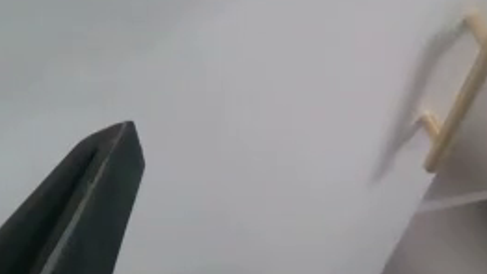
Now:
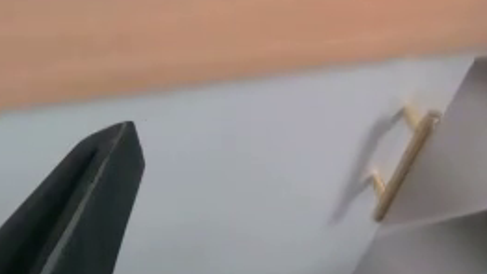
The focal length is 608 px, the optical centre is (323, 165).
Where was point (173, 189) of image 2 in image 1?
[190, 108]
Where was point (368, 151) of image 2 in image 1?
[421, 83]
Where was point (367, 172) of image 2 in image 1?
[417, 112]
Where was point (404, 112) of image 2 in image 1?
[468, 23]
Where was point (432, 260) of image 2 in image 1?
[472, 259]
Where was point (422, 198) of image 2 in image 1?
[469, 175]
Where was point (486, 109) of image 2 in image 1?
out of view
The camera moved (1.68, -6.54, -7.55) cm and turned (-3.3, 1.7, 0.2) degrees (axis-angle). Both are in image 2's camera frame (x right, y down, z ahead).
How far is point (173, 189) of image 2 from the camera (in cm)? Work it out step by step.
Same point in image 1: (190, 108)
Lens distortion: small
Corrected for the turn = (190, 108) rotated by (3.3, -1.7, -0.2) degrees = (170, 72)
Shift in y = 72 − 189 = -117 px
Pixels from centre = 72 − 165 = -93 px
Depth = (focal length × move down − pixels from centre × move ahead) ÷ shift = (608 × (-6.54) − (-93) × (-7.55)) ÷ (-117) = (-3976.32 − 702.15) ÷ (-117) = -4678.47 ÷ (-117) = 40.0 cm
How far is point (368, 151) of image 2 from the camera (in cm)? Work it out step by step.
Same point in image 1: (421, 83)
Lens distortion: small
Corrected for the turn = (421, 83) rotated by (3.3, -1.7, -0.2) degrees = (403, 47)
Shift in y = 47 − 151 = -104 px
Pixels from centre = 47 − 165 = -118 px
Depth = (focal length × move down − pixels from centre × move ahead) ÷ shift = (608 × (-6.54) − (-118) × (-7.55)) ÷ (-104) = (-3976.32 − 890.9) ÷ (-104) = -4867.22 ÷ (-104) = 46.8 cm
